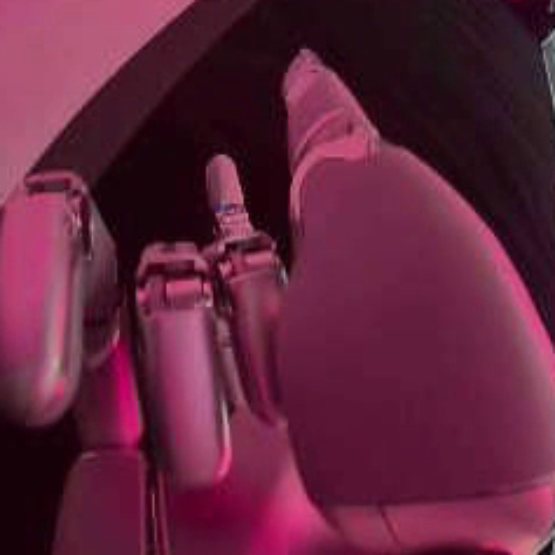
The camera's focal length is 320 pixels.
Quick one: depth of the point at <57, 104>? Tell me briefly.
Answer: The camera is 16.9 centimetres from the point at <57, 104>.
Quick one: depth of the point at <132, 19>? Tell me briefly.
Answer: The camera is 18.9 centimetres from the point at <132, 19>.
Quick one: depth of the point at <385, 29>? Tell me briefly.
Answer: The camera is 102.0 centimetres from the point at <385, 29>.
